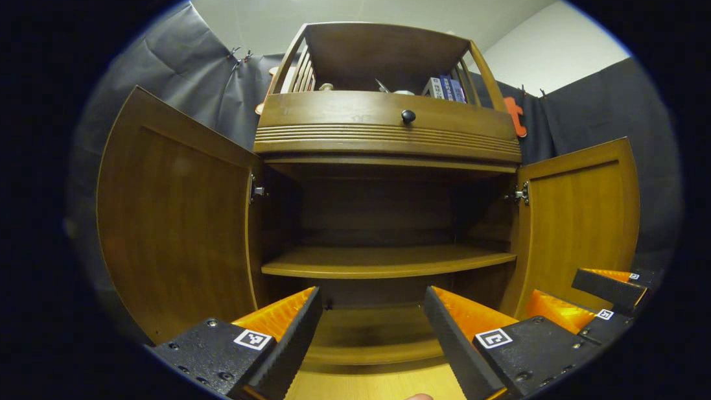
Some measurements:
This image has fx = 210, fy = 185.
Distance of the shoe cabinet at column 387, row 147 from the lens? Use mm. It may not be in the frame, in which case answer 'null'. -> 299
